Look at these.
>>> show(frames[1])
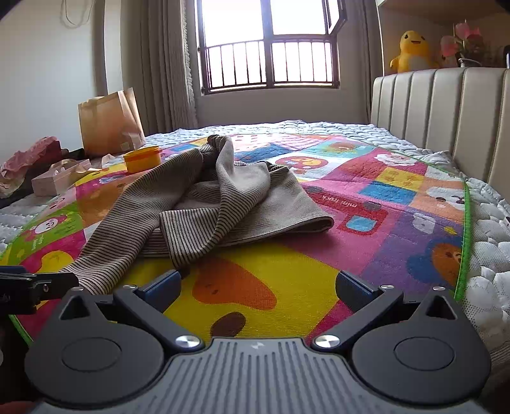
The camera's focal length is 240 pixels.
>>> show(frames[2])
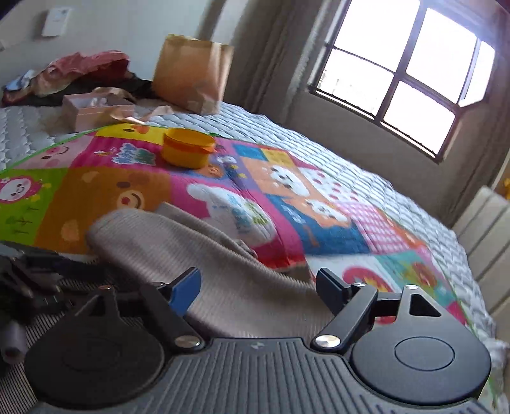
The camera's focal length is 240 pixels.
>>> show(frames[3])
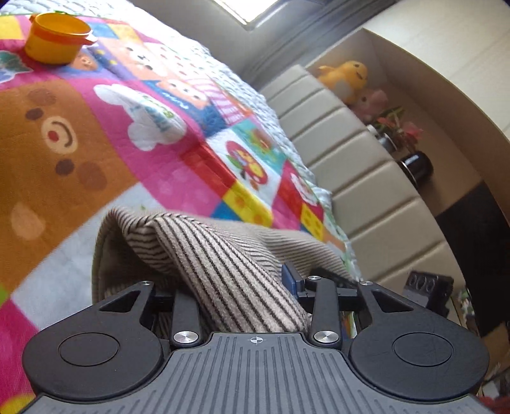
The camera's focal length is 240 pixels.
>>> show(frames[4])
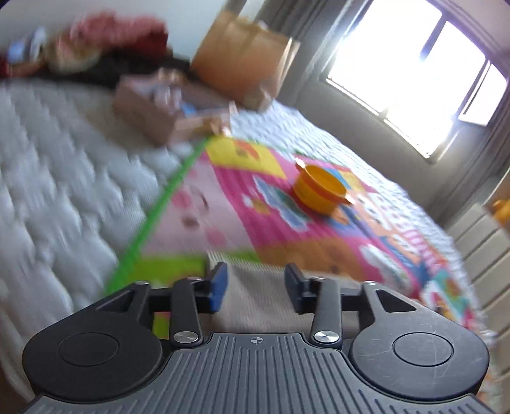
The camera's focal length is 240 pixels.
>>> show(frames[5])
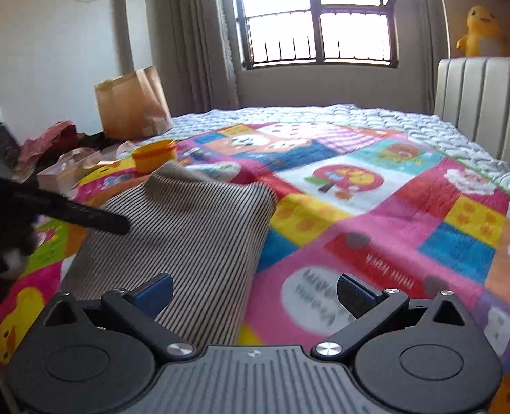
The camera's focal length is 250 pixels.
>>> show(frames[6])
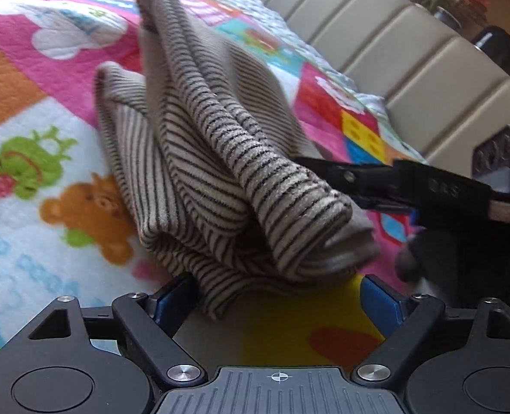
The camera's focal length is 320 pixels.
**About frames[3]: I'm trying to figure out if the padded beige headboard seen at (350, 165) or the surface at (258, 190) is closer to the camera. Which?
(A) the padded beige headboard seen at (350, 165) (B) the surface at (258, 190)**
B

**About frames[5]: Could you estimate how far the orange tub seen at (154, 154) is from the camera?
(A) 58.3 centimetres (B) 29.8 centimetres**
A

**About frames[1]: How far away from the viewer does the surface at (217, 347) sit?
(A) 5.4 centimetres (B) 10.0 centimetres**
A

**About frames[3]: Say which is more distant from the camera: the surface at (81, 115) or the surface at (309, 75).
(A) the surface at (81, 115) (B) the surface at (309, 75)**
B

